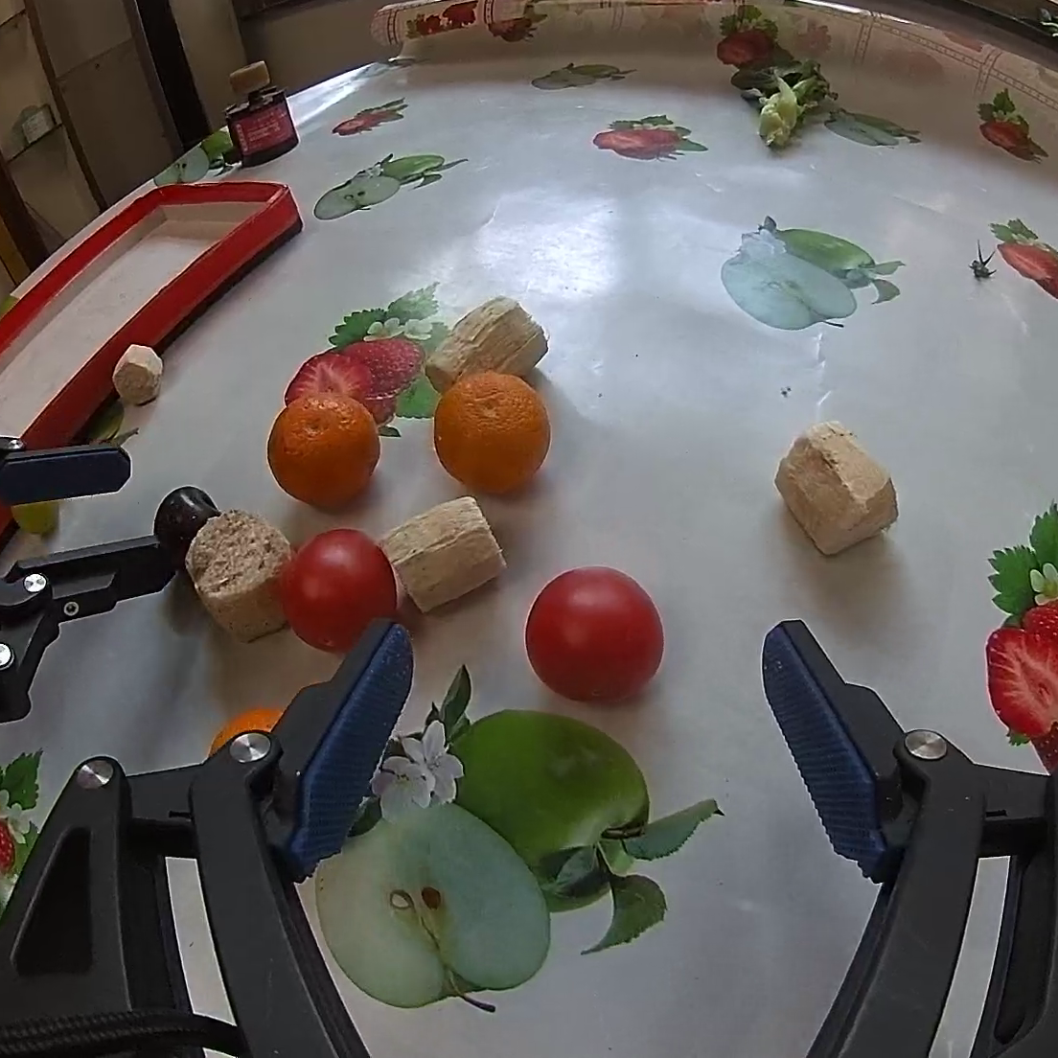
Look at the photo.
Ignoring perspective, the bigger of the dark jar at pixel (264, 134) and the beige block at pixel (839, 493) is the dark jar.
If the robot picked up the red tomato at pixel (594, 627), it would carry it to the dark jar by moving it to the left in the frame.
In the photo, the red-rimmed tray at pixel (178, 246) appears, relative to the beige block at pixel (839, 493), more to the left.
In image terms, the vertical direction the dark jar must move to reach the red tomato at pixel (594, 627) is down.
